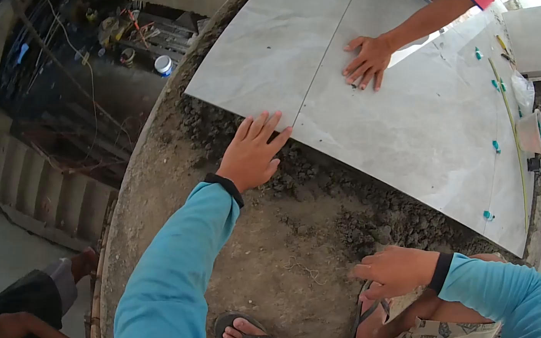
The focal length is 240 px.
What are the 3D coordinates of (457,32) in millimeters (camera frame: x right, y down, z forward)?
(748, -610, 634)

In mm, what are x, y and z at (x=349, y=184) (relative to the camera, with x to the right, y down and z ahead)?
(188, 36, 541)

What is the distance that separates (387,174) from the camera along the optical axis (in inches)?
20.22

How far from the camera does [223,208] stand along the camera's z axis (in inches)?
13.47

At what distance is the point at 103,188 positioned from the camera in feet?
6.07

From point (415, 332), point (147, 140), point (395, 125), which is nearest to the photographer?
point (415, 332)

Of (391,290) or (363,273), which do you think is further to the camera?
(363,273)

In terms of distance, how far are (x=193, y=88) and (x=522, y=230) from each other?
1541 millimetres

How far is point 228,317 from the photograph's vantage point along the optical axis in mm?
452

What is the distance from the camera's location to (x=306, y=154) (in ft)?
1.69

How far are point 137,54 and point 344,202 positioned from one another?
13.428ft

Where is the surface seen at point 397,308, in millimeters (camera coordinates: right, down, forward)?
(364, 421, 540)

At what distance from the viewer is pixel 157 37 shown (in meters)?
3.26

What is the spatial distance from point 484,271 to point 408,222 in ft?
1.23

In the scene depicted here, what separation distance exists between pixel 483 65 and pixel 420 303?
1043 millimetres

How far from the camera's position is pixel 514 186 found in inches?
25.52

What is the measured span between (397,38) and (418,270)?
549 mm

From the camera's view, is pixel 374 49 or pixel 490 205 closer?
pixel 374 49

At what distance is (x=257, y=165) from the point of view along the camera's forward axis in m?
0.42

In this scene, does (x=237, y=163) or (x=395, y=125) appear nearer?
(x=237, y=163)

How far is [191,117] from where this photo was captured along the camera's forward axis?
0.49m

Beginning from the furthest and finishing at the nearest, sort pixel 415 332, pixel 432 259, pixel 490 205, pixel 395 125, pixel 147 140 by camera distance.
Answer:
pixel 490 205, pixel 395 125, pixel 147 140, pixel 415 332, pixel 432 259

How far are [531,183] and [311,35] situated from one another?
1.39 meters
